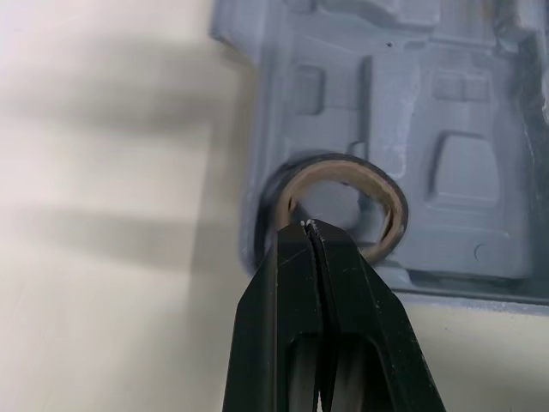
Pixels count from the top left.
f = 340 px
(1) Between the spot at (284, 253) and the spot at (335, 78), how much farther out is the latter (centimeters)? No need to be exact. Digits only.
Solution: 6
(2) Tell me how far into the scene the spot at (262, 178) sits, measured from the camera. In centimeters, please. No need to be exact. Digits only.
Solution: 12
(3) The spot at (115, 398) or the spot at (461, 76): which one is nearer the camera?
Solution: spot at (115, 398)
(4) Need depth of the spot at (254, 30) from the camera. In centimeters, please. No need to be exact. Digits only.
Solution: 13
